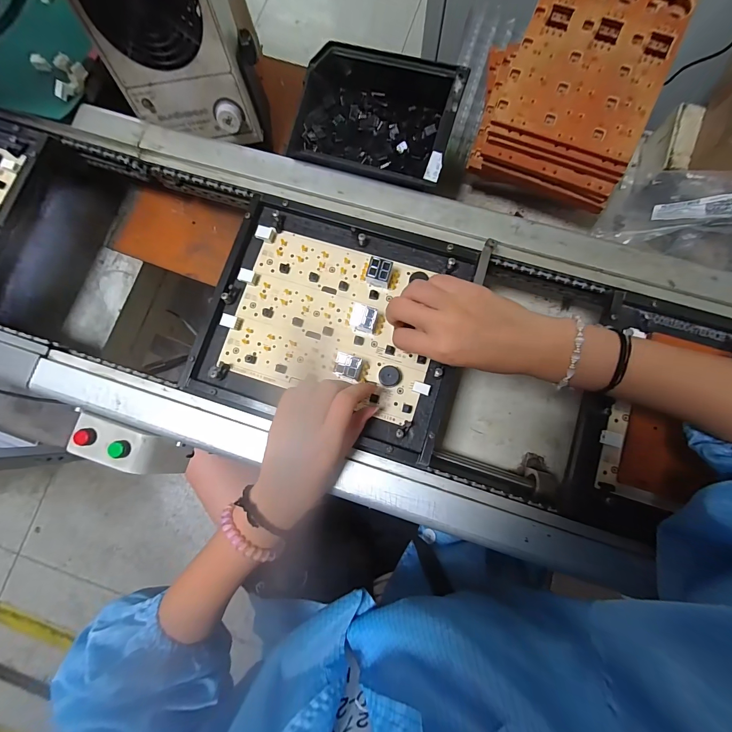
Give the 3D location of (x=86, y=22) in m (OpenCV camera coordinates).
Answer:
(-0.284, -0.349, 0.352)

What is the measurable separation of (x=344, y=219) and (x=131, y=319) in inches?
14.34

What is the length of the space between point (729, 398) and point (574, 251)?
183mm

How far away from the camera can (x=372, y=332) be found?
1.171ft

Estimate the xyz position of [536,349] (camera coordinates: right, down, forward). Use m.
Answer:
(0.134, -0.013, 0.261)

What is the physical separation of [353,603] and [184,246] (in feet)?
1.667

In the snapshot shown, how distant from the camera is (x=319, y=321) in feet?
1.195

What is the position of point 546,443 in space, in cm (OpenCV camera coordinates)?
(23.4, 10.0, 42.5)

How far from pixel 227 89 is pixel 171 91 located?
0.068m

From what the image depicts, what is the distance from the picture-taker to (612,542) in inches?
11.78

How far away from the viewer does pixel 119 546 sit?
3.275ft

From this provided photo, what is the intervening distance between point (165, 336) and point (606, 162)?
25.78 inches

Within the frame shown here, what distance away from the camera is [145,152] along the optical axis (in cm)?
40.0

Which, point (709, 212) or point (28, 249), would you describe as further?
point (28, 249)

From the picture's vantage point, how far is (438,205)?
365 mm

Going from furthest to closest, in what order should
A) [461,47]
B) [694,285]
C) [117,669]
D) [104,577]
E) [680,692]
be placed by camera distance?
[104,577] > [461,47] > [694,285] > [117,669] > [680,692]

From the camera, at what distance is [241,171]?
393 mm

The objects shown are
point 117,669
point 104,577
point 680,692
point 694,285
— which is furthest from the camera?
point 104,577

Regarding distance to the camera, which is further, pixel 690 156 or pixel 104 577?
pixel 104 577

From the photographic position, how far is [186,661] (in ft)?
0.975

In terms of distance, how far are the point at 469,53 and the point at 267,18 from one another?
1.175 meters

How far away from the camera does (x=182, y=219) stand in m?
0.499

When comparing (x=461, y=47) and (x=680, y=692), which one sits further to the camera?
(x=461, y=47)
